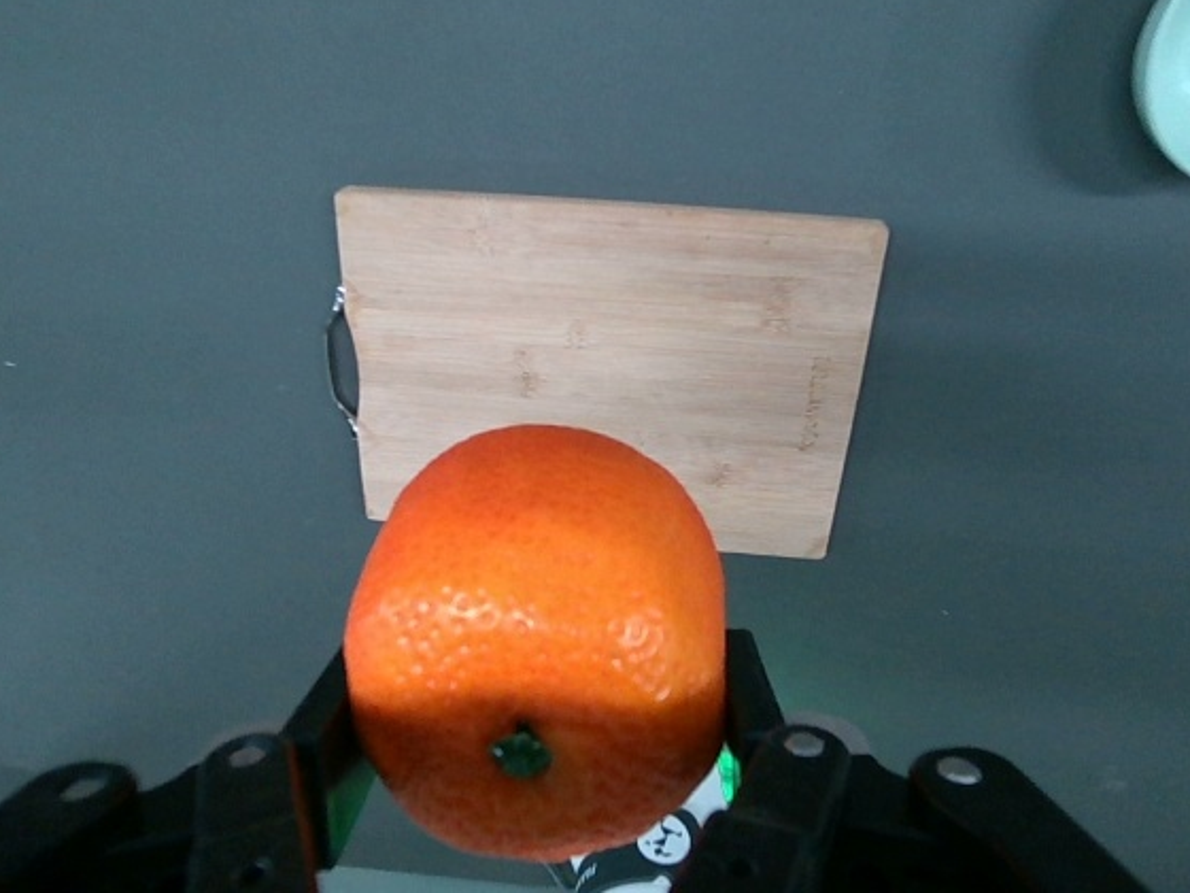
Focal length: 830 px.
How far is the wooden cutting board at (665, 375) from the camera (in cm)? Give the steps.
Actual span ≈ 32.2 cm
Edges: (358, 352), (856, 390)
Span in pixels = √((856 − 358)² + (390 − 352)²) = 499 px
Depth = focal length × actual span ÷ span in pixels = 830 × 32.2 ÷ 499 = 53.6 cm
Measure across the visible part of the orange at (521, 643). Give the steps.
Actual span ≈ 6.1 cm
Edges: (345, 643), (723, 643)
Span in pixels = 723 − 345 = 378 px
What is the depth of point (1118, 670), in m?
0.614
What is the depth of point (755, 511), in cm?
56.7
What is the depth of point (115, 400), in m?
0.588
